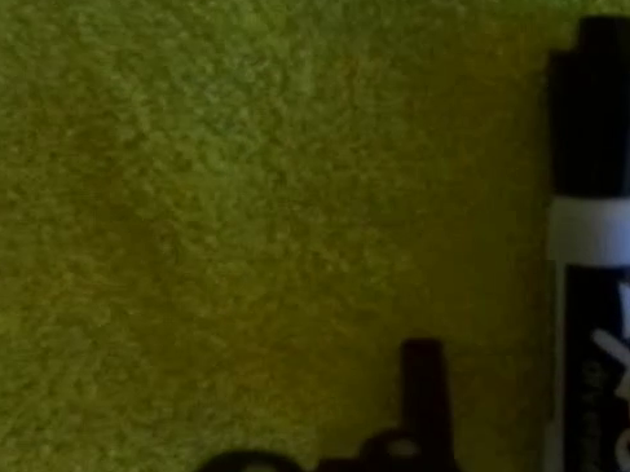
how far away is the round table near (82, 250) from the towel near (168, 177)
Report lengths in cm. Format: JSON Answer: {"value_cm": 2.2}
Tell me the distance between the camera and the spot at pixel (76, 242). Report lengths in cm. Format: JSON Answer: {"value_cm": 18.0}
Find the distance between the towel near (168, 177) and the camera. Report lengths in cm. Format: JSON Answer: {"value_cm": 17.5}
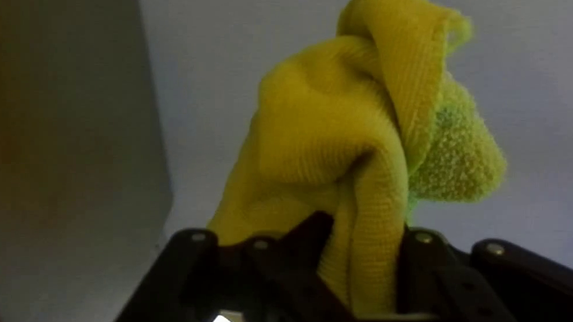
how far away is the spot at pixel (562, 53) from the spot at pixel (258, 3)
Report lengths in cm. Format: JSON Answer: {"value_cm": 26.8}
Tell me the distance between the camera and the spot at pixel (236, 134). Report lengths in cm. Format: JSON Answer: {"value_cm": 44.2}
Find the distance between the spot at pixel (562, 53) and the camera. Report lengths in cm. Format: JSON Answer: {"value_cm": 37.7}
